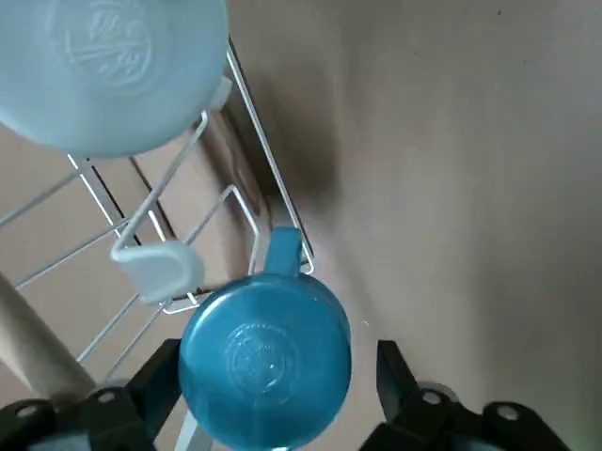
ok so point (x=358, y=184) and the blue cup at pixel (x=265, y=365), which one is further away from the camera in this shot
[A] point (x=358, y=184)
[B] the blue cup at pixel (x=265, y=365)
[A] point (x=358, y=184)

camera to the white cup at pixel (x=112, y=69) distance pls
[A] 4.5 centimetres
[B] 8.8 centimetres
[B] 8.8 centimetres

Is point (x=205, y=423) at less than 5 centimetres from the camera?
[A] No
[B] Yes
[A] No

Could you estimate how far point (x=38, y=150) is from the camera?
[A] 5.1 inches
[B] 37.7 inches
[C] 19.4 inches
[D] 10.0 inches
[D] 10.0 inches

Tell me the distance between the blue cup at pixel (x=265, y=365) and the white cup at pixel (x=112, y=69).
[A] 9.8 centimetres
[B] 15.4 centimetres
[A] 9.8 centimetres

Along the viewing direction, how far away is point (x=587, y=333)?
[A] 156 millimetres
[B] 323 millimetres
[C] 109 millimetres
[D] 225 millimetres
[B] 323 millimetres

